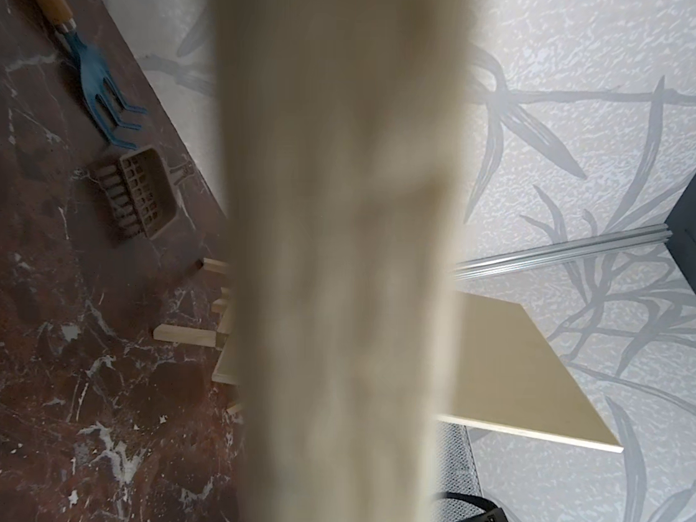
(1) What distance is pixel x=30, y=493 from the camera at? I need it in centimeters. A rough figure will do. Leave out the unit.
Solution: 27
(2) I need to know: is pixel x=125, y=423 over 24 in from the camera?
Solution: no
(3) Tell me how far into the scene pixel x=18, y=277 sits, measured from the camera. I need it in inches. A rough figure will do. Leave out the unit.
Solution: 12
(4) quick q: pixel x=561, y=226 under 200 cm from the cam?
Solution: yes
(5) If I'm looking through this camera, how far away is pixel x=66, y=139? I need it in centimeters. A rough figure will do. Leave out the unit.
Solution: 39
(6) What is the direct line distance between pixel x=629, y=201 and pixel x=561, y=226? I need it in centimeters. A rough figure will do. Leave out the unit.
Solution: 14
